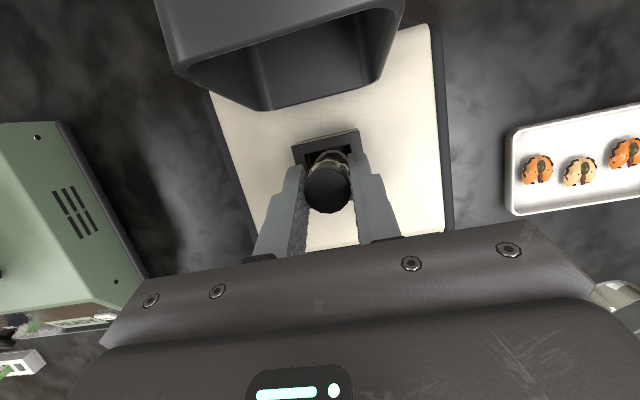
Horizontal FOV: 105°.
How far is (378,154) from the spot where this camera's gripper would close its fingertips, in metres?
0.059

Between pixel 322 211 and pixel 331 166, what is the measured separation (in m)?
0.024

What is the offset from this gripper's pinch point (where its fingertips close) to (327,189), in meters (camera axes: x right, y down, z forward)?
(-0.001, 0.011, -0.024)

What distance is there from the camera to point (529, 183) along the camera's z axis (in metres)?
0.250

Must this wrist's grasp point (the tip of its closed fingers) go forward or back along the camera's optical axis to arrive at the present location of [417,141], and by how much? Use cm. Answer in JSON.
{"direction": "forward", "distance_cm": 3.3}

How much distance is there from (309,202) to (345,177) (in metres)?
0.023

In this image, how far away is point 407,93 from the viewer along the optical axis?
17.5 centimetres

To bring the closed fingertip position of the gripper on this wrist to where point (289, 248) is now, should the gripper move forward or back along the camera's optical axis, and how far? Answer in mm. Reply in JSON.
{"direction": "back", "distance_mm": 57}

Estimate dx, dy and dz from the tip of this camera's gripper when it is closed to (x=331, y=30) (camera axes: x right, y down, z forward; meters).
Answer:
(0.002, -0.092, 0.006)

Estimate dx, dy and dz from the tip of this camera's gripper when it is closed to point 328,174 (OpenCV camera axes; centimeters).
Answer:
(-0.1, 0.4, -2.7)

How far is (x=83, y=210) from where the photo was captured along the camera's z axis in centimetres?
27.9

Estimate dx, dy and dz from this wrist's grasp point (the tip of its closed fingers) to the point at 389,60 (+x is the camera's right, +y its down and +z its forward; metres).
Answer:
(0.042, -0.079, 0.017)

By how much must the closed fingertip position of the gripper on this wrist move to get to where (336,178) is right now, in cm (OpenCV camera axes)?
(0.3, 0.6, -2.6)

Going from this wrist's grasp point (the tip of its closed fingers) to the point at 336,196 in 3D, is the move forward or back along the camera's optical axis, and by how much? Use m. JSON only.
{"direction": "back", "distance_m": 0.023}

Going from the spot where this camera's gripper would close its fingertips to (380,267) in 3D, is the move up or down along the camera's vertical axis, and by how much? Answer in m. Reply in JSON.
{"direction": "down", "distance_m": 0.033}

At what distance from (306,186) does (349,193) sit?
0.074 feet

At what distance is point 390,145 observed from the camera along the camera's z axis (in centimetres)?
18.8

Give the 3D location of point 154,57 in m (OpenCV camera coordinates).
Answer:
(-0.169, -0.146, 0.252)

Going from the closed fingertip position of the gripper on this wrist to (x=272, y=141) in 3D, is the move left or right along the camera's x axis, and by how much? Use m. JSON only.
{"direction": "left", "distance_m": 0.043}

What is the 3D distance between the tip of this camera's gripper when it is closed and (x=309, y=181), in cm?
2.8
